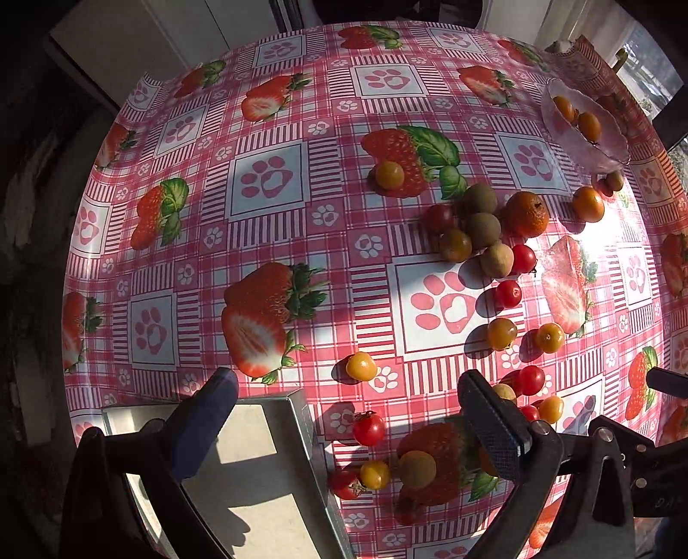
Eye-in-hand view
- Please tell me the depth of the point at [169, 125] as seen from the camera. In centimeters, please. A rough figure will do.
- About 23 centimeters
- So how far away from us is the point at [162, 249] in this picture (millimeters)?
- About 198 millimeters
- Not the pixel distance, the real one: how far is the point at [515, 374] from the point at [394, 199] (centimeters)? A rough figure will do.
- About 16 centimeters
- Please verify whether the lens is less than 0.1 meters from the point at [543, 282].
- No
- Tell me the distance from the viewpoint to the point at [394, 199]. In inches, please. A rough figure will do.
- About 8 inches
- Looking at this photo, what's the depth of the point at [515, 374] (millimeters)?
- About 163 millimeters
